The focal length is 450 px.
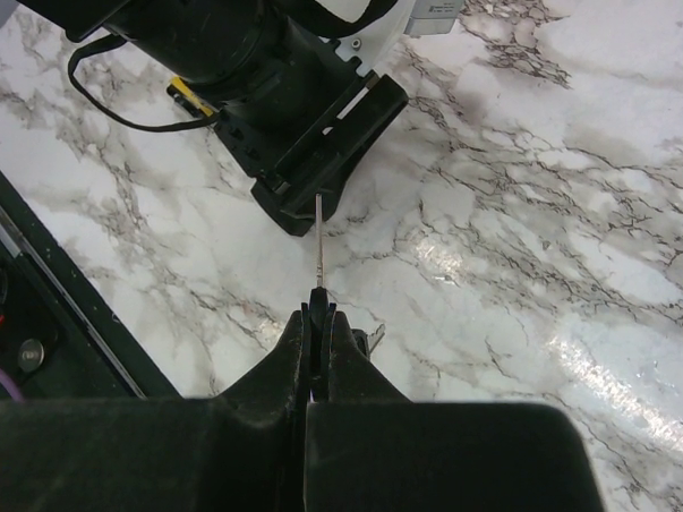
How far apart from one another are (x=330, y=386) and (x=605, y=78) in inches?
13.25

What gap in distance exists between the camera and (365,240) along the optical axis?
1.128 ft

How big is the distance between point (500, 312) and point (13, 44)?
23.37 inches

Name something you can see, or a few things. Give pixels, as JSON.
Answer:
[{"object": "key", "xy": [319, 241]}]

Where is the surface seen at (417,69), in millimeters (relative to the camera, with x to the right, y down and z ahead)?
(61, -150, 358)

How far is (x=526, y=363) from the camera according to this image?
0.972ft

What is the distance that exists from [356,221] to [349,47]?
0.136 meters

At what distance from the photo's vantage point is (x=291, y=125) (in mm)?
251

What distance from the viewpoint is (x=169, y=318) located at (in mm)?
381

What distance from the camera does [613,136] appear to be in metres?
0.308

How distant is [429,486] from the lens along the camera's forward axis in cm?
3.0

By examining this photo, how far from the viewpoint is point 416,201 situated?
338 mm

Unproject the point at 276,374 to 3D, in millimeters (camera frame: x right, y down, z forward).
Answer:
(-13, 24, 91)

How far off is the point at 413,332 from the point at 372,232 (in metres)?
0.082

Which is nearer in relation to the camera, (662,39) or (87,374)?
(662,39)

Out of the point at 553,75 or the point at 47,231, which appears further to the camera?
the point at 47,231

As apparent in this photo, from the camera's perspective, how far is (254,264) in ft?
1.204

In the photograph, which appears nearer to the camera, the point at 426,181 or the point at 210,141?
the point at 426,181
